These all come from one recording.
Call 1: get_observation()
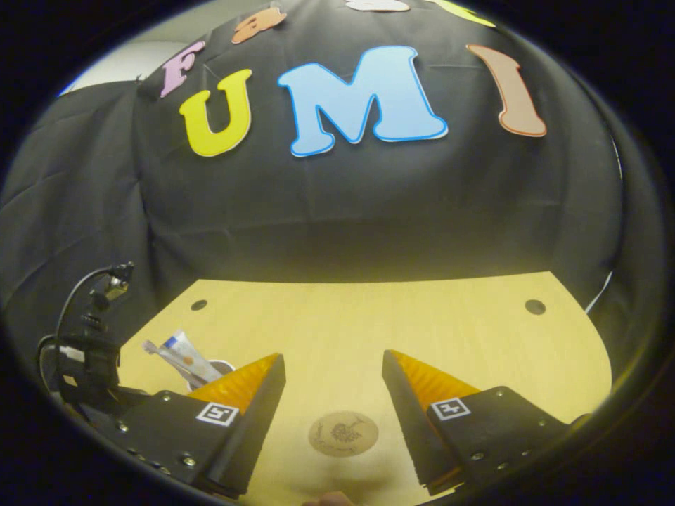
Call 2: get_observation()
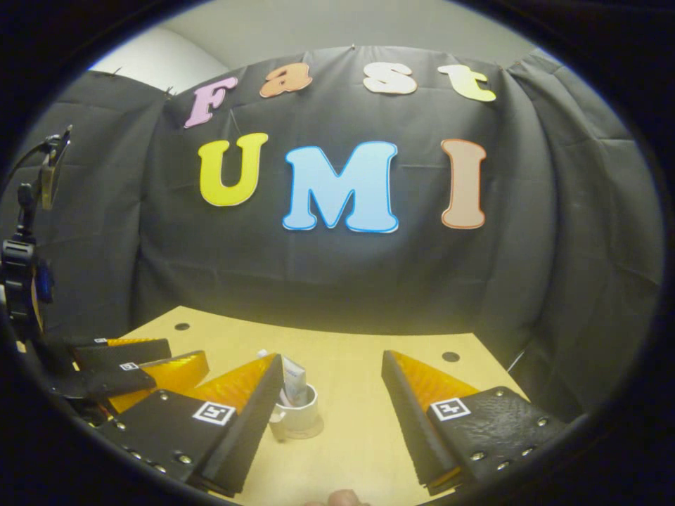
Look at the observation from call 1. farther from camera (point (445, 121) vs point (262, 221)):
point (262, 221)
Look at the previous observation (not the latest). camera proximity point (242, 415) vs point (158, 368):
point (242, 415)
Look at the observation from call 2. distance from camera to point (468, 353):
0.52 m
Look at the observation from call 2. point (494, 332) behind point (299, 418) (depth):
0.34 m
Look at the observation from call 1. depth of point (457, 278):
0.50 m
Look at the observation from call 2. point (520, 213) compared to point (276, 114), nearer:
point (520, 213)
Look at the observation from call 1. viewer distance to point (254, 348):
0.37 m
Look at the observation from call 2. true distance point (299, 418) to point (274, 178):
0.73 m
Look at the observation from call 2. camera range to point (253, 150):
0.68 m
